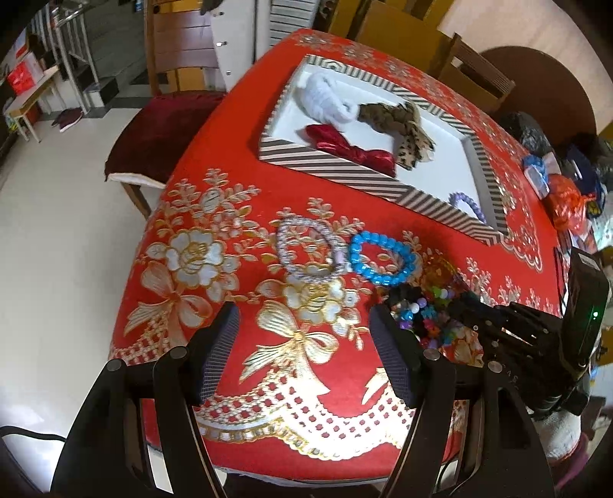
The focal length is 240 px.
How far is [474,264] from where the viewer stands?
24.5 centimetres

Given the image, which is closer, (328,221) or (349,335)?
(349,335)

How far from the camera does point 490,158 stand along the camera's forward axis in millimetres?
371

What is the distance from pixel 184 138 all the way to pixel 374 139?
1.901 ft

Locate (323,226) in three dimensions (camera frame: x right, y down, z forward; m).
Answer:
(0.017, -0.021, 0.207)

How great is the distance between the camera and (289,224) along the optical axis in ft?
0.666

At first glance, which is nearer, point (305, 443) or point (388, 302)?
point (305, 443)

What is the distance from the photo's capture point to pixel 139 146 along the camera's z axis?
544 mm

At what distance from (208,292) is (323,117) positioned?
225mm

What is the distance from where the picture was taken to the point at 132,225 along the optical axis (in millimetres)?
875

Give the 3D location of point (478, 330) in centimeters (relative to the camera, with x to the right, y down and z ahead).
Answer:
(15.6, 7.1, 16.0)

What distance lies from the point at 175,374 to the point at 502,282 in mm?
383

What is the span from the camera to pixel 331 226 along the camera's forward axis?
21.6cm

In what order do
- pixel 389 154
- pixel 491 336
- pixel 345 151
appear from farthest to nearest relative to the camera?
pixel 389 154, pixel 345 151, pixel 491 336

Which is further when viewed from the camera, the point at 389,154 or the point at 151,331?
the point at 389,154

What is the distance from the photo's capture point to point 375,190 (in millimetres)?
228

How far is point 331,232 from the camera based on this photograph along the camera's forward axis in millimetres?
213

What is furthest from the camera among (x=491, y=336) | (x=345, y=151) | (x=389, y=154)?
(x=389, y=154)

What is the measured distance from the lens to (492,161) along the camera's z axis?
368 mm

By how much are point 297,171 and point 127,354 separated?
23.2 cm

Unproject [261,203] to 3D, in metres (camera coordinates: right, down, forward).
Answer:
(-0.038, -0.043, 0.208)

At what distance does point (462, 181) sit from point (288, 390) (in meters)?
0.361

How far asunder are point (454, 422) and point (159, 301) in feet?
1.058
